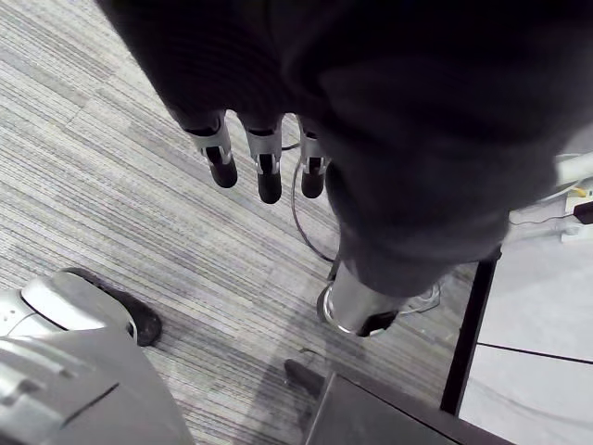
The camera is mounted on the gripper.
1. Identify whichever of the spot at pixel [554, 302] and the spot at pixel [430, 344] lies farther from the camera. Format: JSON
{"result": "spot at pixel [430, 344]"}
2. Give the 3D distance separating the spot at pixel [430, 344] and the spot at pixel [67, 245]. (Unit: centimeters) Format: JSON
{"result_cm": 83}
3. Not the pixel distance, the real one: how far is the spot at pixel [554, 302] from the spot at pixel [27, 279]? (Unit: centimeters) Format: JSON
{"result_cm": 105}
4. Give me the depth of the spot at pixel [298, 346]. (Unit: centimeters) Format: JSON
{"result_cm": 60}
5. Is the spot at pixel [27, 279] in front of the spot at pixel [134, 105], as seen from the camera? Format: JSON
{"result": true}
